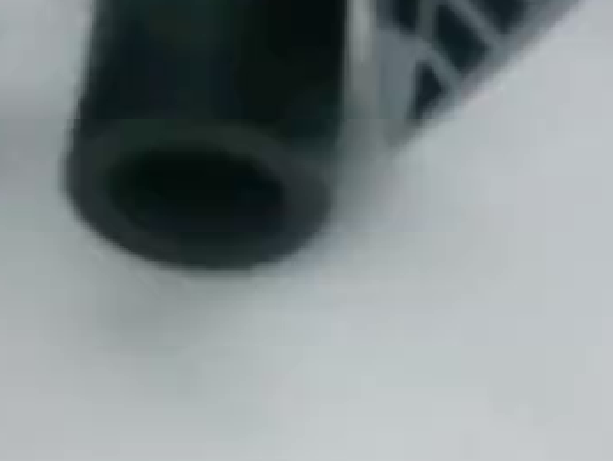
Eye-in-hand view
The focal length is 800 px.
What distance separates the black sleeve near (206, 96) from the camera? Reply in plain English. It's about 8.7 cm away.
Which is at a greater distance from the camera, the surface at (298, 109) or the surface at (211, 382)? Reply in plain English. The surface at (211, 382) is further.
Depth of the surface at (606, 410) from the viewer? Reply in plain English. It's roughly 13.3 cm from the lens.
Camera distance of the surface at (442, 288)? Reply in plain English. Maybe 12.5 cm.
